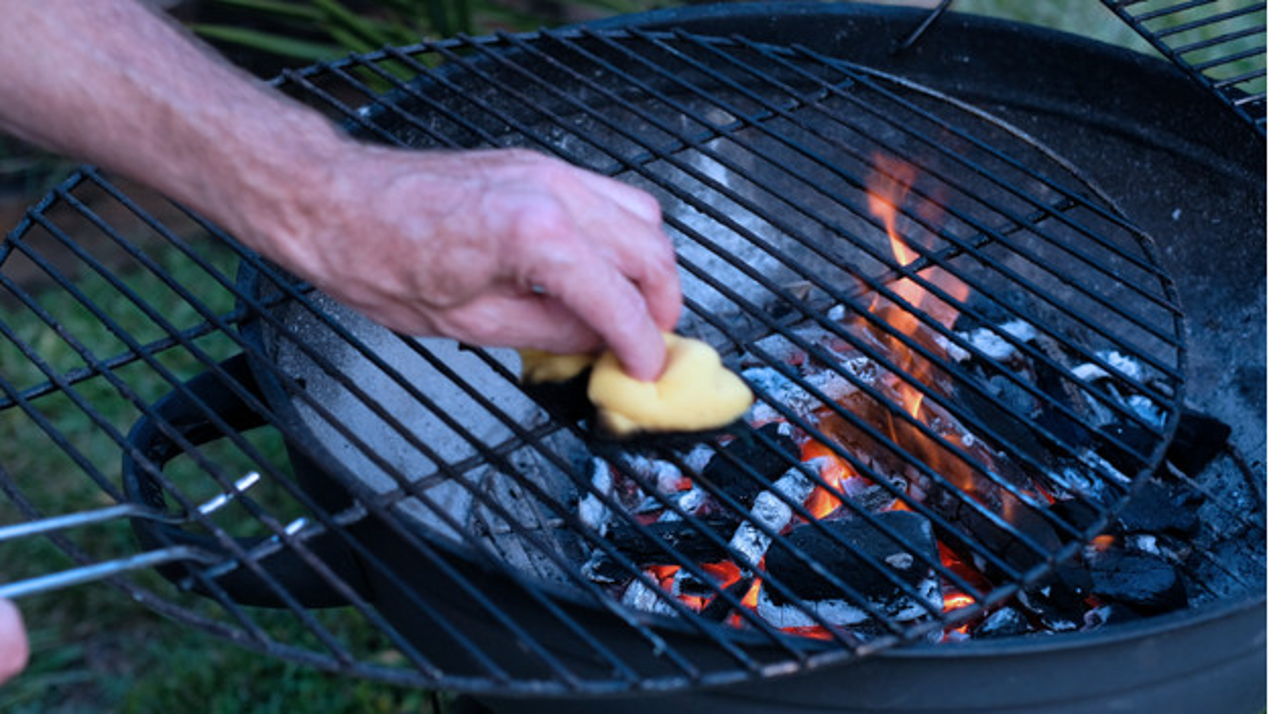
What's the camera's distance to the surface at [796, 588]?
68.6cm
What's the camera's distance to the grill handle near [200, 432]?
67.3cm
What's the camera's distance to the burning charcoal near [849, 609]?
70.5cm
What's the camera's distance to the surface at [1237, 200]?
83.1cm
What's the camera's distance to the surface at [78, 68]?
57.7cm
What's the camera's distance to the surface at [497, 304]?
56.9cm
